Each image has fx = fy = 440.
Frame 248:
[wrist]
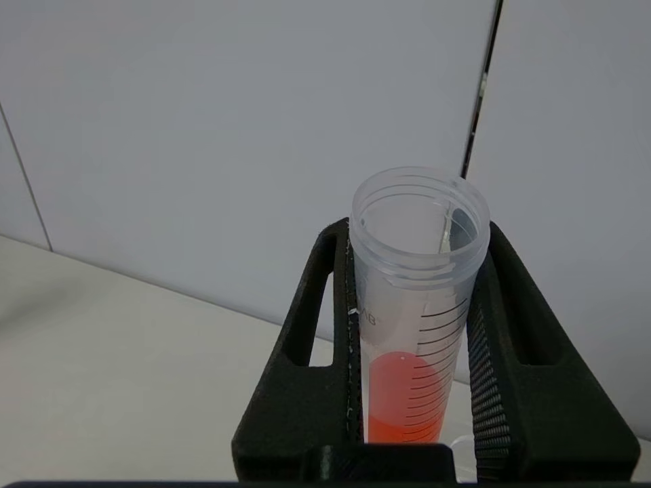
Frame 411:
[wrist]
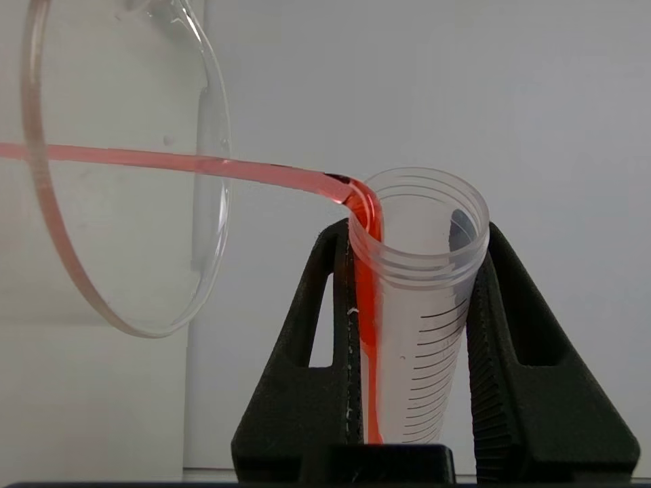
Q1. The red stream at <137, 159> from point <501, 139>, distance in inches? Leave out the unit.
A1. 10.8

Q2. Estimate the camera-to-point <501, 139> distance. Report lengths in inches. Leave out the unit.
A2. 14.0

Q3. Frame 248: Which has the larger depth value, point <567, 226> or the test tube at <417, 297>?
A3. point <567, 226>

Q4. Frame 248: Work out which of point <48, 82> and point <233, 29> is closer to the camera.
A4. point <233, 29>

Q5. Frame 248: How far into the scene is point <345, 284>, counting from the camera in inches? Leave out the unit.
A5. 4.1

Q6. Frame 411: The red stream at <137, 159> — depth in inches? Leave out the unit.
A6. 11.4

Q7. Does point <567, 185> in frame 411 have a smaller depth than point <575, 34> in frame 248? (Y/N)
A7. N

